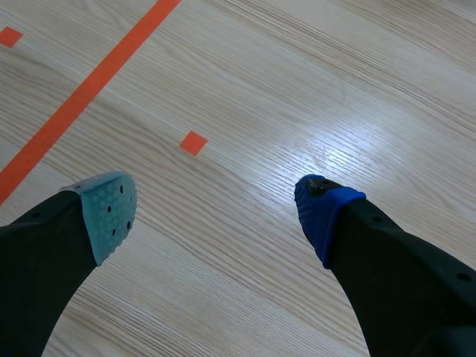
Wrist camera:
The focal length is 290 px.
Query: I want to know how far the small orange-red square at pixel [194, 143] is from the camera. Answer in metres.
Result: 0.281 m
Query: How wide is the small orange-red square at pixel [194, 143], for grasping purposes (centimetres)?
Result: 2.0 cm
